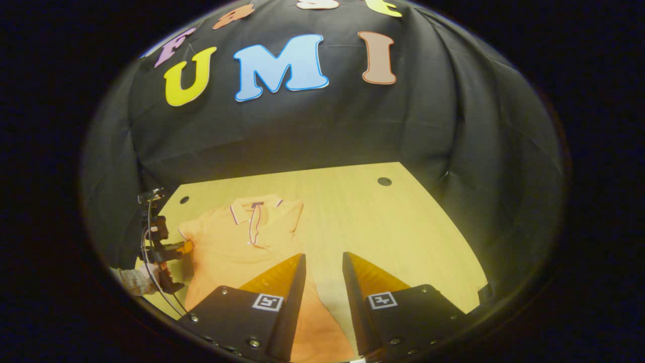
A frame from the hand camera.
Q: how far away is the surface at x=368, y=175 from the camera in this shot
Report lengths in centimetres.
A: 62.4 cm
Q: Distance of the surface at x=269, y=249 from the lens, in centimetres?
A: 34.5 cm
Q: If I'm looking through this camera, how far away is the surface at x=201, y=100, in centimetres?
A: 43.7 cm
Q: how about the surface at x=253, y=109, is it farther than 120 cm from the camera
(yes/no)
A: No
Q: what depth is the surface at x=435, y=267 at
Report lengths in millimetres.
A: 259 mm
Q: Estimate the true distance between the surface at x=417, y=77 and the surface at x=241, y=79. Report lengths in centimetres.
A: 71.3 cm
